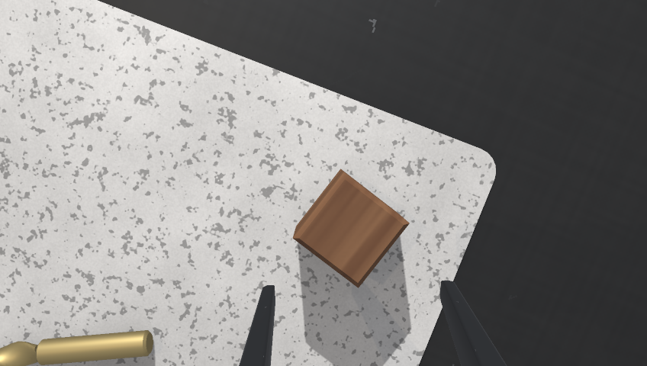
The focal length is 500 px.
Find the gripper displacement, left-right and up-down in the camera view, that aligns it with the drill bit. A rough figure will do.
left by 9 centimetres, down by 5 centimetres

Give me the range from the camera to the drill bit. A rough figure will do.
17 centimetres

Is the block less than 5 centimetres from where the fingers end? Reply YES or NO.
YES

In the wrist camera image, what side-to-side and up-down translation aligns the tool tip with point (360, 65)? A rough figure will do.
right by 1 centimetre, up by 4 centimetres

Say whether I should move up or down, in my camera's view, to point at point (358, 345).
down

